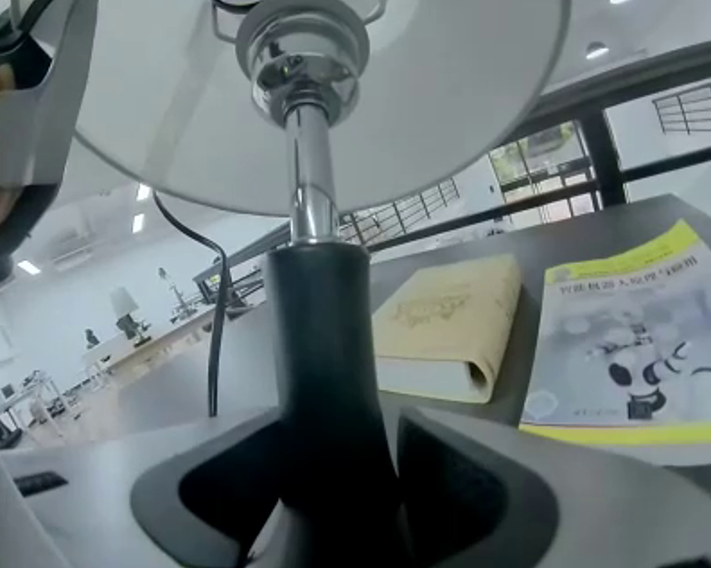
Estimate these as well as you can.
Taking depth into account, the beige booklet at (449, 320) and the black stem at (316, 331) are 0.21 m apart.
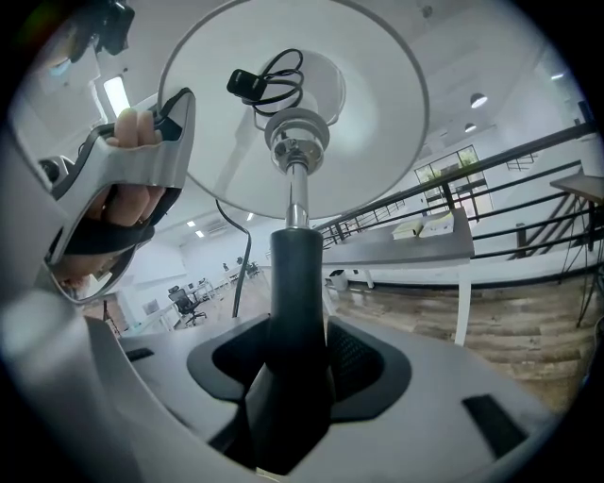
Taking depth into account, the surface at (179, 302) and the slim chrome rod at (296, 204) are 4.62 m apart.
